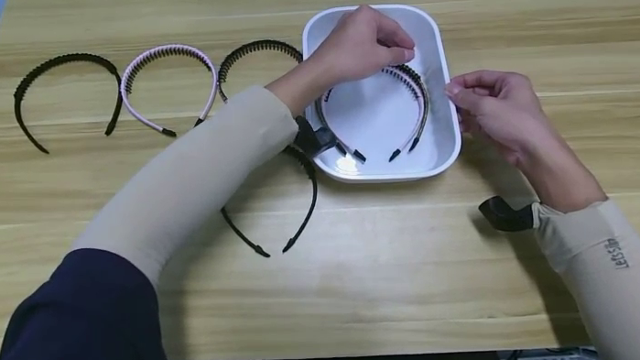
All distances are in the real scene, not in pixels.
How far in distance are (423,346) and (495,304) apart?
0.090 m

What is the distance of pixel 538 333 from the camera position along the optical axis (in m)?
0.483

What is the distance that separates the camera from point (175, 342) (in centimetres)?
47.2

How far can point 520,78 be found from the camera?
0.446 m

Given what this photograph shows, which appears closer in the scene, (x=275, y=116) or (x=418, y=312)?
(x=275, y=116)

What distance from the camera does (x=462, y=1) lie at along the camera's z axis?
0.599m

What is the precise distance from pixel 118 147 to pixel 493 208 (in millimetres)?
446

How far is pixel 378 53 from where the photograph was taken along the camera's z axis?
0.438 m

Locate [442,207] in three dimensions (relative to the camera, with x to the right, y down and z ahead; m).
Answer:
(0.141, 0.034, 0.519)

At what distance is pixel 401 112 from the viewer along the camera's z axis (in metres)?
0.546

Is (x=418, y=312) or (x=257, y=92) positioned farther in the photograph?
(x=418, y=312)

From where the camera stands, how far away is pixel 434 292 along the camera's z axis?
491 mm

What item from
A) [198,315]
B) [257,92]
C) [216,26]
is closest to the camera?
[257,92]

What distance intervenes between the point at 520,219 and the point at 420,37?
0.274 meters

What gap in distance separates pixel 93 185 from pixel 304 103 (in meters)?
0.300

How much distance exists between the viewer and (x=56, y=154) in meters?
0.536

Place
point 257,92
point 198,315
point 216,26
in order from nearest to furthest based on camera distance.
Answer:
point 257,92, point 198,315, point 216,26

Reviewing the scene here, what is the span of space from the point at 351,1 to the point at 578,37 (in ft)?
1.019

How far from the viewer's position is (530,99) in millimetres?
432

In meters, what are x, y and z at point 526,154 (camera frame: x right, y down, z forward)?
(0.198, -0.028, 0.428)

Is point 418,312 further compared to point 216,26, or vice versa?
point 216,26

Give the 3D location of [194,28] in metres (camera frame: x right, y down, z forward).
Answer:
(-0.176, -0.233, 0.580)

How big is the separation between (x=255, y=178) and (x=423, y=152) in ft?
0.673
